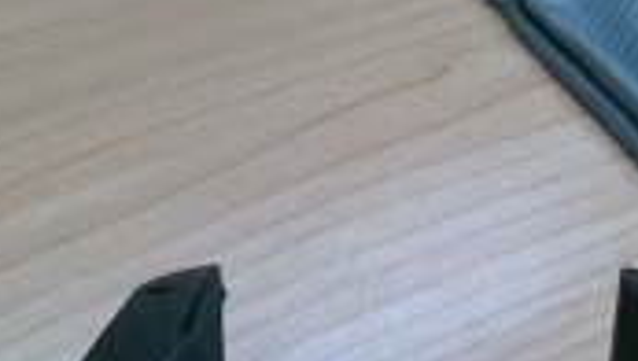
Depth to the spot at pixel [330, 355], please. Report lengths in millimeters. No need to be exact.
about 151mm
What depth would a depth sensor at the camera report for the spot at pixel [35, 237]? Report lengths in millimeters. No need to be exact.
about 162mm
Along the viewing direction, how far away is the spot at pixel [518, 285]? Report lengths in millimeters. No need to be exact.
about 167mm
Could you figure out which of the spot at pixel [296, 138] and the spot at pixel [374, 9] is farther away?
the spot at pixel [374, 9]
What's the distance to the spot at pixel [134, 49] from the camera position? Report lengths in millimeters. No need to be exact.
about 204mm
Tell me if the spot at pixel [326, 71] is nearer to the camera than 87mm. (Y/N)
N
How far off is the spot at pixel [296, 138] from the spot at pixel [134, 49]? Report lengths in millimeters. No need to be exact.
about 48mm
